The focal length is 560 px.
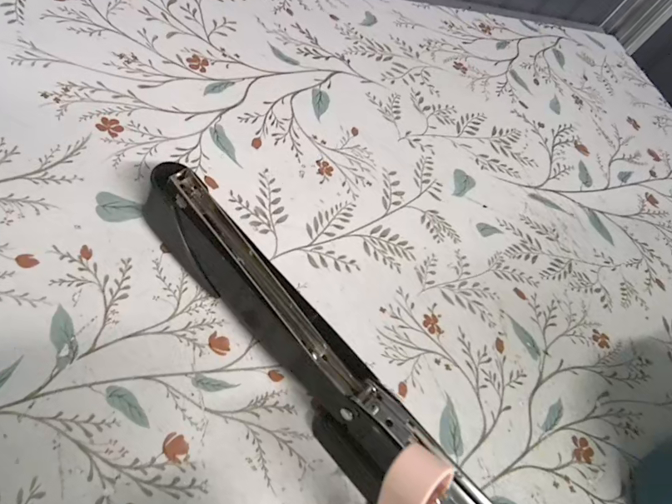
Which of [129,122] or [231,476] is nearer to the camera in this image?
[231,476]

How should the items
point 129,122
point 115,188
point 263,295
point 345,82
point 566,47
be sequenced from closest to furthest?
point 263,295 < point 115,188 < point 129,122 < point 345,82 < point 566,47

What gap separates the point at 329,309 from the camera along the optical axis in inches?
12.31

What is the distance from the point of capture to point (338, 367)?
0.853 ft

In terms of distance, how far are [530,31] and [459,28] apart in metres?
0.111

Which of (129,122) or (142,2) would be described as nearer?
(129,122)

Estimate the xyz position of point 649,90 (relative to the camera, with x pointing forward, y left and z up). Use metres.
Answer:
(0.713, -0.335, 0.165)

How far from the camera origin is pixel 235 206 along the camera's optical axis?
319mm

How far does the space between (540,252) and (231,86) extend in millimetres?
245

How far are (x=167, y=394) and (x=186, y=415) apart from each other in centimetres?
1.2

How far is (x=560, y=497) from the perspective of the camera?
12.65 inches

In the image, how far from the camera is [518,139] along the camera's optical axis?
515mm

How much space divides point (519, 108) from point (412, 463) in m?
0.411

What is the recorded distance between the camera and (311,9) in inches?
18.54

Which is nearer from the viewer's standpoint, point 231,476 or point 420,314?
point 231,476

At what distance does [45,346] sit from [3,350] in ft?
0.055

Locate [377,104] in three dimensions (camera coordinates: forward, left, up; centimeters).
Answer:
(44.3, -2.6, 10.3)

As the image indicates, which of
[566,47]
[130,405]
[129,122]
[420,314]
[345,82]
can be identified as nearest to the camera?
[130,405]

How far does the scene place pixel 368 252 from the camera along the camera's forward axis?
353mm

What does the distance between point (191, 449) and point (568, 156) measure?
1.403ft

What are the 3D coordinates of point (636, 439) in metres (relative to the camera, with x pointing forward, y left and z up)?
(0.378, -0.176, -0.107)

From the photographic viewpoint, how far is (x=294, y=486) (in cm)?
24.7

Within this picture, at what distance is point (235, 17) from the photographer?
16.40 inches
